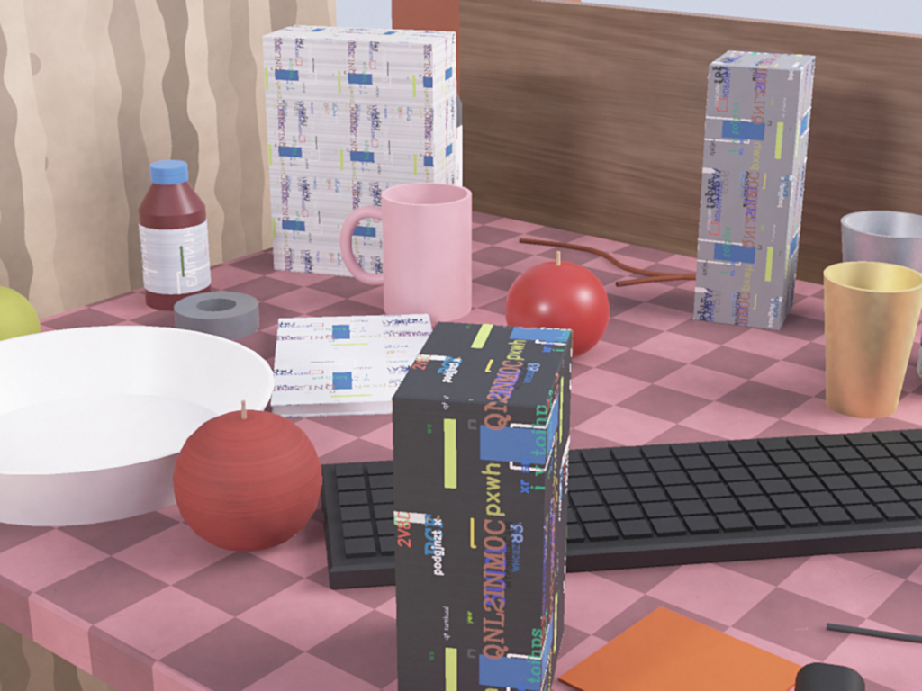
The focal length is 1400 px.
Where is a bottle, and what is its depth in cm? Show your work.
Pixel: (173, 237)
Endpoints: (167, 160), (178, 301)
Apparent size = sqrt((178 - 167)^2 + (301 - 160)^2) = 141 px
True size: about 11.6 cm
Distance from the camera = focal length * true size / apparent size = 1400 * 11.6 / 141 = 115.2 cm
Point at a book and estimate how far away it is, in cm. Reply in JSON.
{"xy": [344, 363], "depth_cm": 102.6}
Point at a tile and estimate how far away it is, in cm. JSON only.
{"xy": [680, 660], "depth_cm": 67.9}
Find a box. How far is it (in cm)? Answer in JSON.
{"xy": [482, 507], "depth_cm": 58.4}
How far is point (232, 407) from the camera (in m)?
0.942
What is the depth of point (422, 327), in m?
1.098
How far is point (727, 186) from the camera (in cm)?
109.3
